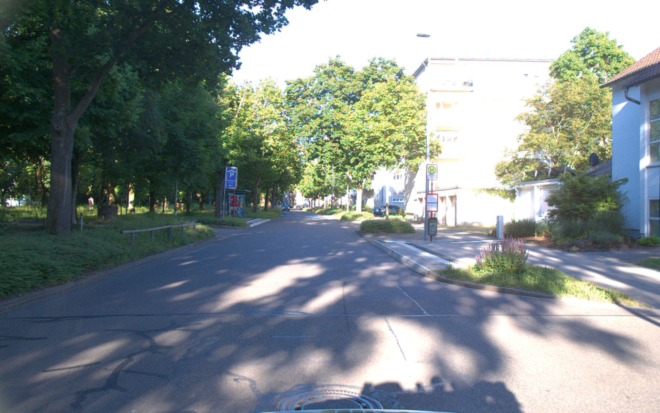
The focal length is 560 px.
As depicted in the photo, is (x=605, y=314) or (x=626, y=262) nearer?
(x=605, y=314)

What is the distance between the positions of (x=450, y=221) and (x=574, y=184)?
55.1ft

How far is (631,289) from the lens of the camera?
10.0 metres

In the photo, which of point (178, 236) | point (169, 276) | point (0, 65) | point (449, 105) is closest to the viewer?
point (169, 276)

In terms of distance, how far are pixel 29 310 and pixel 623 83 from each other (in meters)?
23.4

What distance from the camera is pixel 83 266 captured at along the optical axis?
38.3ft

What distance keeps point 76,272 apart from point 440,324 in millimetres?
7788

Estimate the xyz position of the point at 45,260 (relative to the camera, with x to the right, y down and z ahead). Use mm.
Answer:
(-5264, 981, 10084)

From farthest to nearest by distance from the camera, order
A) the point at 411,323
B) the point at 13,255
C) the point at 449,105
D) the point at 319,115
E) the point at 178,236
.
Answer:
the point at 449,105 > the point at 319,115 > the point at 178,236 > the point at 13,255 > the point at 411,323

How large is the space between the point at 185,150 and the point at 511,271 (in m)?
16.9

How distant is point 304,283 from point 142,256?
671 centimetres

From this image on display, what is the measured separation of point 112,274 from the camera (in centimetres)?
1241

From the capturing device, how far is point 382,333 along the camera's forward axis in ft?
22.1

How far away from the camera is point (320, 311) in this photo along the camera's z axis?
8072 millimetres

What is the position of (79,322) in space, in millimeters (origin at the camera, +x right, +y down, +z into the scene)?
(-3343, 1484, 7264)

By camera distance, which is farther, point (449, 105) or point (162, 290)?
point (449, 105)

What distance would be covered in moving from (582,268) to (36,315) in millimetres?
10904

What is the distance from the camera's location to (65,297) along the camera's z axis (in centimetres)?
942

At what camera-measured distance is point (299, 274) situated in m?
12.0

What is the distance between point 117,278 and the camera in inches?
455

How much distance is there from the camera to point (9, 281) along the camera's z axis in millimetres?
8736

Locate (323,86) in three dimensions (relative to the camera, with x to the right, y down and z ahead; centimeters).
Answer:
(-109, -1017, 5097)

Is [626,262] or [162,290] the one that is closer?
[162,290]
